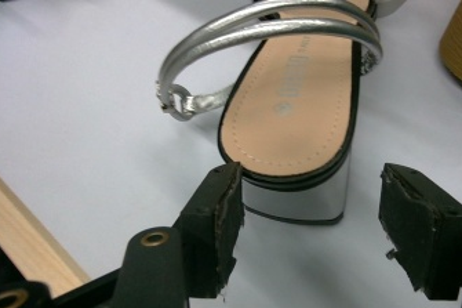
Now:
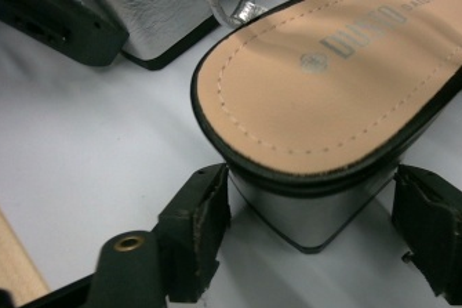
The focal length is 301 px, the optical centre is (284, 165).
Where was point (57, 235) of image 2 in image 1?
[7, 156]
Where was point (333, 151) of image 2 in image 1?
moved
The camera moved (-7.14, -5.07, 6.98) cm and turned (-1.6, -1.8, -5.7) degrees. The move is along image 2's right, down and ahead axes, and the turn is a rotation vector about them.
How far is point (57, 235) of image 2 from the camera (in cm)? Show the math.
Same point in image 1: (7, 156)
Lens distortion: small
With the camera's turn undone = (7, 156) rotated by (1.6, 1.8, 5.7) degrees = (26, 122)
Parallax in y = 122 − 235 = -113 px
Pixels from centre = 122 − 165 = -43 px
Depth = (focal length × move down − pixels from centre × move ahead) ÷ parallax = (301 × (-5.07) − (-43) × 6.98) ÷ (-113) = (-1526.07 − (-300.14)) ÷ (-113) = -1225.93 ÷ (-113) = 10.8 cm
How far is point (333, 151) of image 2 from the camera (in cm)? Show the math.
Same point in image 1: it moved, so can't triangulate
Estimated depth ≈ 7.1 cm
